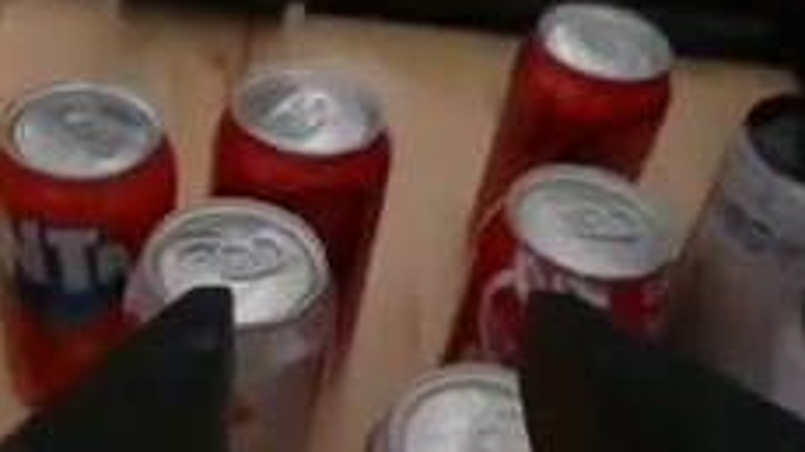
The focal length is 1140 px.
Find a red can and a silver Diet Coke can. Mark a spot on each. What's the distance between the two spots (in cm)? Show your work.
Red can: pixel (575, 240), depth ≈ 35.5 cm
Silver Diet Coke can: pixel (232, 243), depth ≈ 35.2 cm
Gap across the image ≈ 10.7 cm
Depth gap = 35.5 − 35.2 = 0.3 cm
Distance = √(gap across the image² + depth gap²) = √(10.7² + 0.3²) = 10.7 cm
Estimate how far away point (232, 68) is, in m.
0.629
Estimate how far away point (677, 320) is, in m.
0.393
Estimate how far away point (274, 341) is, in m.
0.327
